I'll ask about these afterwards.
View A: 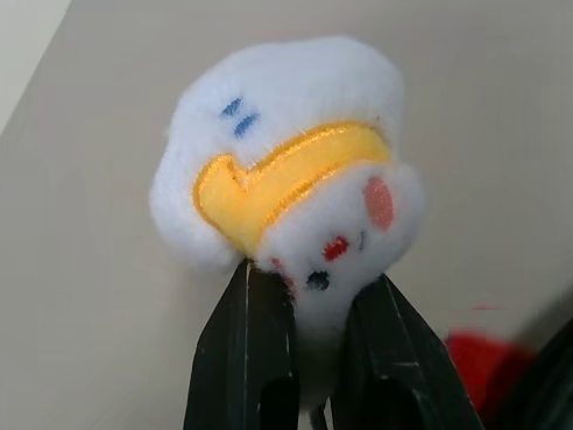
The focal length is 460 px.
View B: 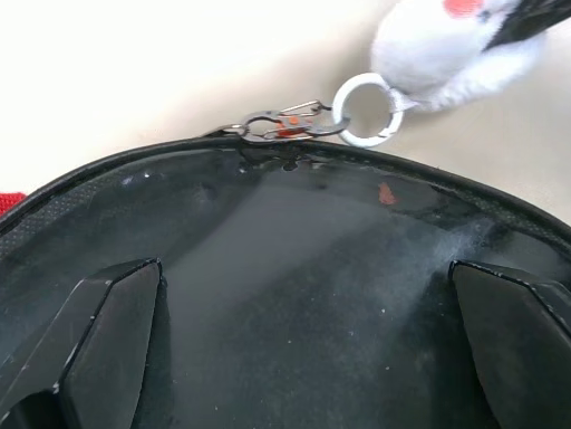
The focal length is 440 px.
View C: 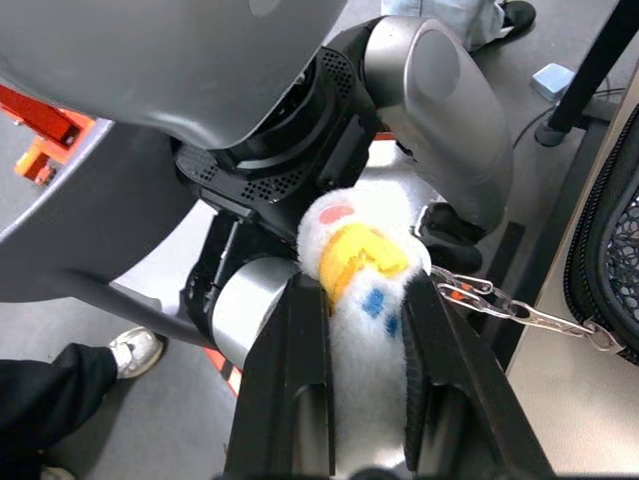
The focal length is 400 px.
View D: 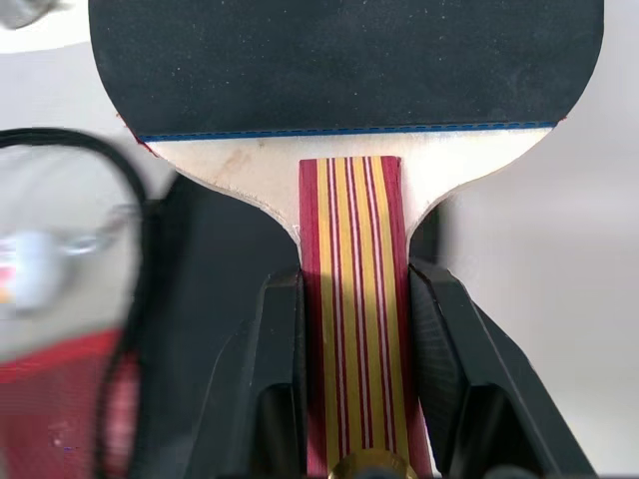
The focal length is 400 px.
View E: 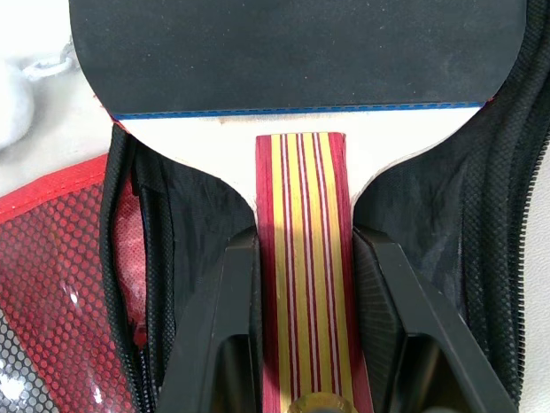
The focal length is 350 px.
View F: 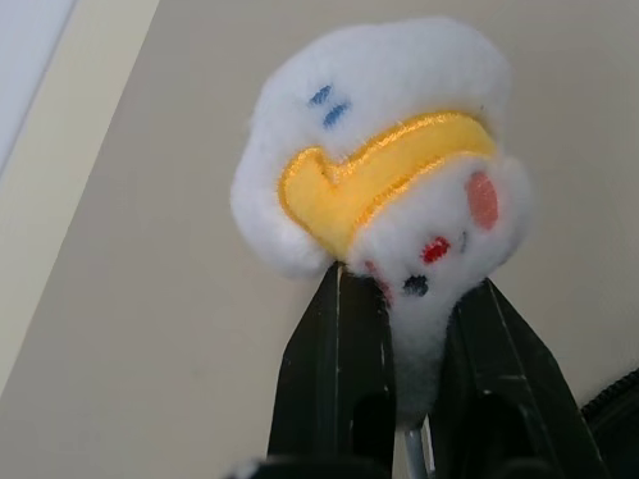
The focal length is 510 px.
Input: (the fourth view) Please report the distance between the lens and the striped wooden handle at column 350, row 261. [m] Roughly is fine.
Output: 0.09 m
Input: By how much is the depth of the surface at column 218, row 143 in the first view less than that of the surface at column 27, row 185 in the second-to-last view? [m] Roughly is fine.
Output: 0.06 m
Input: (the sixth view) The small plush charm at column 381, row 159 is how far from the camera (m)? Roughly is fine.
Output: 0.07 m
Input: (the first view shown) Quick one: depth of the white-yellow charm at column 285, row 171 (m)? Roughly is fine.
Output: 0.07 m
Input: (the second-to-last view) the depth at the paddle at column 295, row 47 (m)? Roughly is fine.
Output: 0.10 m
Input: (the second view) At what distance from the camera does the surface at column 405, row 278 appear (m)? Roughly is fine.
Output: 0.11 m
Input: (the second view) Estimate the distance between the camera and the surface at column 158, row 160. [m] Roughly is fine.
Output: 0.12 m
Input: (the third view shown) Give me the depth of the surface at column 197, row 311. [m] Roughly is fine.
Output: 0.28 m
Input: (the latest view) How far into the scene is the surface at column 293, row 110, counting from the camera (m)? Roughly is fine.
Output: 0.08 m
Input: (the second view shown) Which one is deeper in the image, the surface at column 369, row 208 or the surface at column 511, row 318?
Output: the surface at column 369, row 208
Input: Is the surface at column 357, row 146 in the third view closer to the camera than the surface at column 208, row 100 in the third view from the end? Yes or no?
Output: no
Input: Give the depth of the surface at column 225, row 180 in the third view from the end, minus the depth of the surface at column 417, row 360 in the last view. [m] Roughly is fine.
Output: 0.03 m
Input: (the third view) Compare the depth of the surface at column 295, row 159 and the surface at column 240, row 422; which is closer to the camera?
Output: the surface at column 240, row 422
